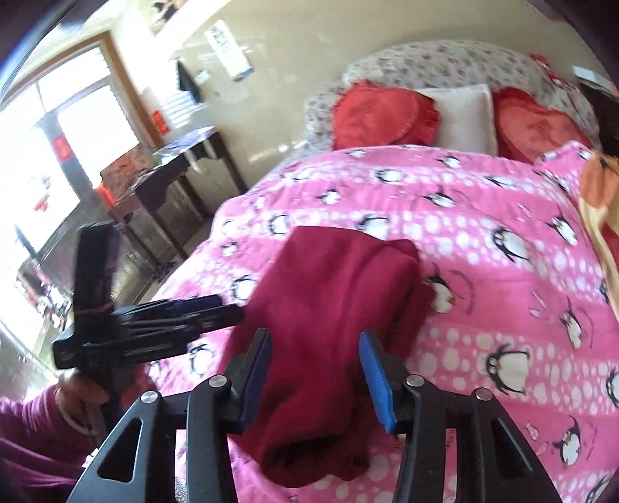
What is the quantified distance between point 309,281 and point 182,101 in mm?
2178

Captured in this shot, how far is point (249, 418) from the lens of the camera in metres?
0.07

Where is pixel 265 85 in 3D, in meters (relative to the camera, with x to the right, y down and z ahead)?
(-0.293, -1.195, 1.134)

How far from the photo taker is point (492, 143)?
20.26 inches

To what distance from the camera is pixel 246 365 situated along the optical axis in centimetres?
8.8

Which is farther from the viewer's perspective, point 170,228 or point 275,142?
point 170,228

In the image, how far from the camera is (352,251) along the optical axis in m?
0.23

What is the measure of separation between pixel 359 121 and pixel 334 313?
742mm

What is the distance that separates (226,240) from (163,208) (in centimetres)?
214.1

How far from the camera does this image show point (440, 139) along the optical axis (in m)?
0.56

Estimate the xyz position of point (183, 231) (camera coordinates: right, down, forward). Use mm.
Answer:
(-1380, -466, 2281)

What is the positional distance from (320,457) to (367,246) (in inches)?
7.38

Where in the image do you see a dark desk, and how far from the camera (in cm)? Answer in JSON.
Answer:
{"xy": [174, 174], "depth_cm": 134.1}

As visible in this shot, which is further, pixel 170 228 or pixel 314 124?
pixel 170 228

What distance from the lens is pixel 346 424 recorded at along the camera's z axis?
5.42 inches

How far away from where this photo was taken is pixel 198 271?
453 mm

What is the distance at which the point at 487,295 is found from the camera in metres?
0.20

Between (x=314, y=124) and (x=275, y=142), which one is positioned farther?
(x=275, y=142)
